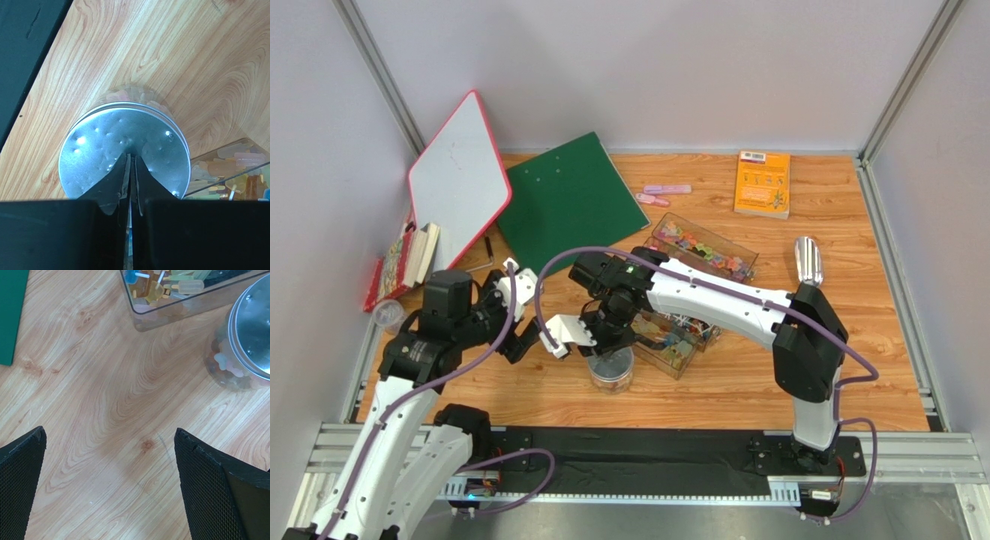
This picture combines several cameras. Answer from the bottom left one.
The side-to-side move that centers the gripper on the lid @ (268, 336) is 120 mm to the right.
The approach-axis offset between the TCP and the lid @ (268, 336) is 81 mm.
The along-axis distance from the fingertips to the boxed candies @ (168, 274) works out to 208 mm.
